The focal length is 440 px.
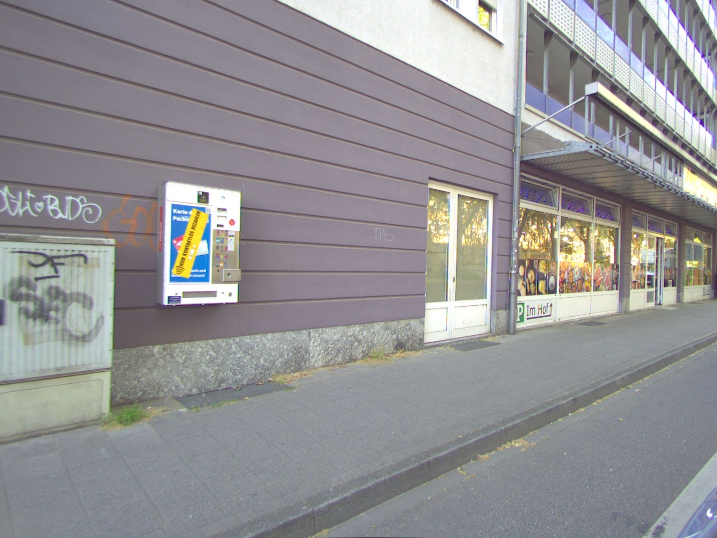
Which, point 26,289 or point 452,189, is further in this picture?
point 452,189

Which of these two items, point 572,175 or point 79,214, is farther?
point 572,175

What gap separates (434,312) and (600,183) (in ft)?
21.2

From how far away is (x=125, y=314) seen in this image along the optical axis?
389cm

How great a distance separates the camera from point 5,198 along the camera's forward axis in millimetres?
3354

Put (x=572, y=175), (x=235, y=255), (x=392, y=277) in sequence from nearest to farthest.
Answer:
(x=235, y=255), (x=392, y=277), (x=572, y=175)

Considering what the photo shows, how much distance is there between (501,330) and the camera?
7.94 meters

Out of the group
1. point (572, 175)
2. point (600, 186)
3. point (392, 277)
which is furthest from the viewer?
point (600, 186)

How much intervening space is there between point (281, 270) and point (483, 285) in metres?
4.21

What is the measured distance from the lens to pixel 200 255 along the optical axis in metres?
4.02

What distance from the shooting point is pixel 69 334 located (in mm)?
3350

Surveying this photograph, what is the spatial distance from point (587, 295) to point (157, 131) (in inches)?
397

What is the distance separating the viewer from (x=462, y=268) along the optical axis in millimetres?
7392

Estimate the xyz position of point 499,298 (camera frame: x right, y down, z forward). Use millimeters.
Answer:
(2522, 508, 7855)

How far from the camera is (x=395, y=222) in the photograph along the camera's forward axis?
6087mm

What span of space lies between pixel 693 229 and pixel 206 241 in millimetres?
20974

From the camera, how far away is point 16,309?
10.3ft

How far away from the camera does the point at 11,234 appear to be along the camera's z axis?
3120 millimetres

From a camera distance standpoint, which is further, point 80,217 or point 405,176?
point 405,176

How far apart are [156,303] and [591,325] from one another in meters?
8.81

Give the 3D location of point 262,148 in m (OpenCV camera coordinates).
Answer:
(-1.01, -1.23, 4.73)

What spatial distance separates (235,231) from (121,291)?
1.07 m

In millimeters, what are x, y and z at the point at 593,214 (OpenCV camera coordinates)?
(5904, -1326, 10906)
